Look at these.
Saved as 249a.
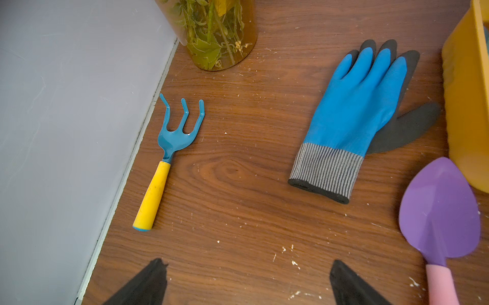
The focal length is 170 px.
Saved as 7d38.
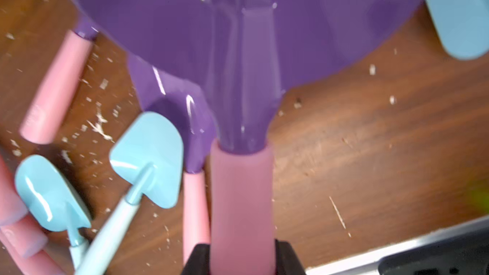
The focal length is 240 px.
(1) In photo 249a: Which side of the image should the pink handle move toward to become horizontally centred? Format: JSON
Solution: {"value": "left"}
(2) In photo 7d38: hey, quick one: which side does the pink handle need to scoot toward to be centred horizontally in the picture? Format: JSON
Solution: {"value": "right"}
